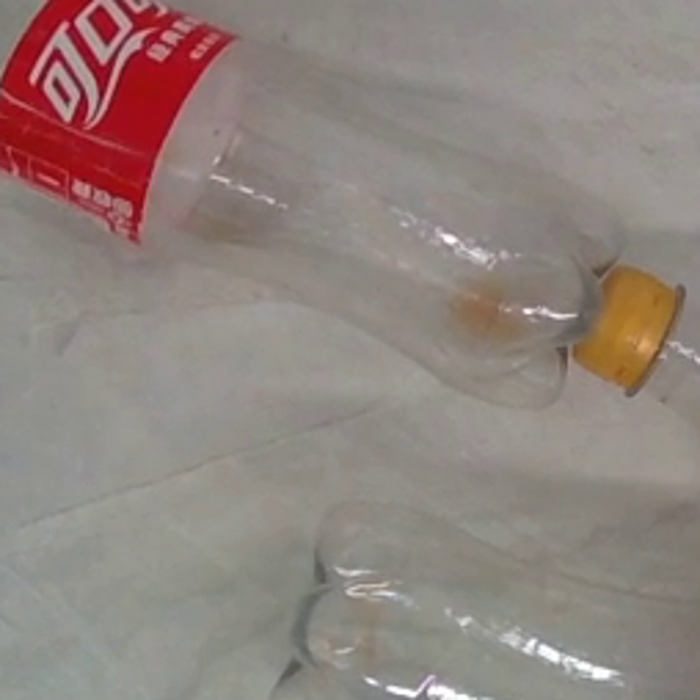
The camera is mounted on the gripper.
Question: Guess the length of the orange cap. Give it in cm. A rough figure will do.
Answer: About 3 centimeters

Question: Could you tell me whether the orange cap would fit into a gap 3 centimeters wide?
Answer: Yes

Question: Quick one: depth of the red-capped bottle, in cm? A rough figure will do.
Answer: About 27 centimeters

